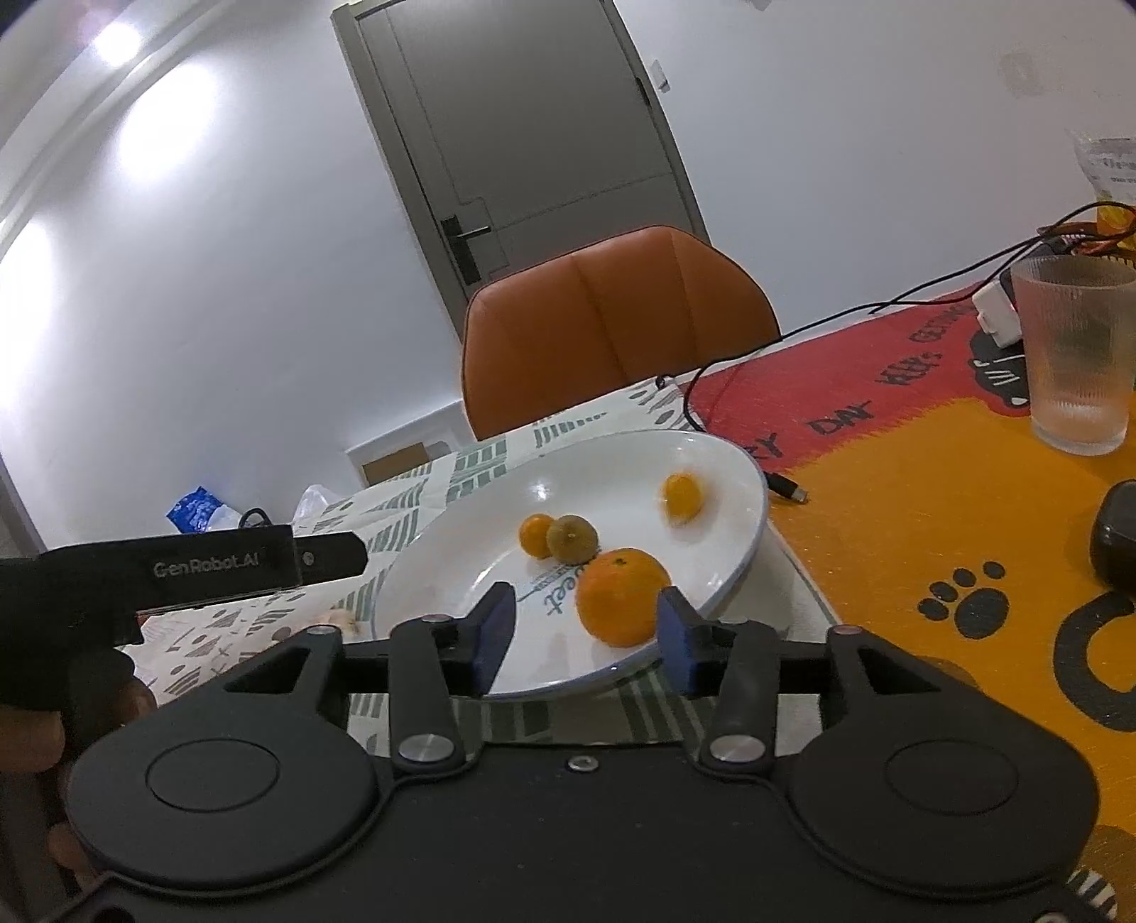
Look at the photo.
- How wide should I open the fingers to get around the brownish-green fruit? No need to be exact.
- Probably around 1 inch.
